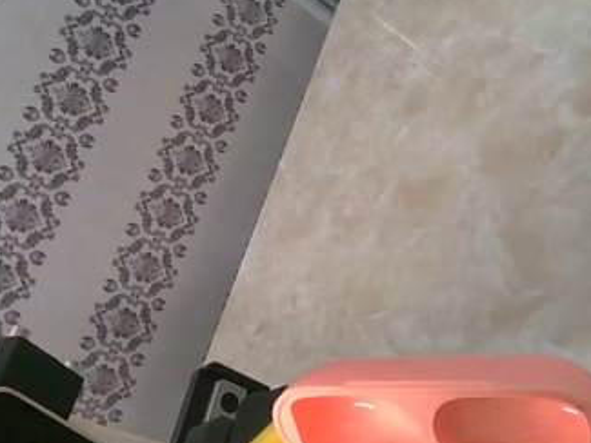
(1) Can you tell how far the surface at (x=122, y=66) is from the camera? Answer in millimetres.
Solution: Roughly 701 mm
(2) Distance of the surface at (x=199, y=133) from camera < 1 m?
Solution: Yes
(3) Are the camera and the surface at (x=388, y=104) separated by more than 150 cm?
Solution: No
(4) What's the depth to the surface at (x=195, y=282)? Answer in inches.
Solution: Roughly 29.6 in
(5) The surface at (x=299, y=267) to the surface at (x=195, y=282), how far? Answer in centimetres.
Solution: Roughly 16.0 cm
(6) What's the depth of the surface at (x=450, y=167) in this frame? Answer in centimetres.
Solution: Roughly 53.7 cm
